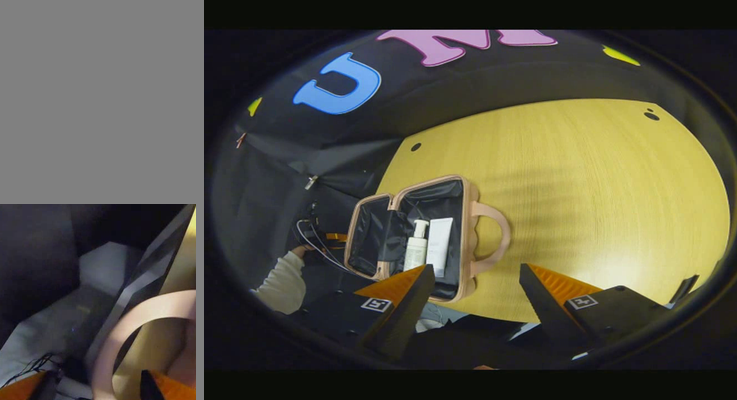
pixel column 155, row 308 or pixel column 177, row 347 nearer camera = Pixel column 155, row 308.
less depth (pixel column 157, row 352 vs pixel column 128, row 262) = Pixel column 157, row 352.
estimated 3D distance, pixel column 141, row 329 to pixel column 160, row 326 = 2.0 cm.
pixel column 177, row 347 → pixel column 123, row 276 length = 91.0 cm.
pixel column 160, row 326 depth estimate = 19.1 cm.
pixel column 123, row 276 depth (from camera) = 107.1 cm.
pixel column 141, row 329 observed depth = 18.9 cm.
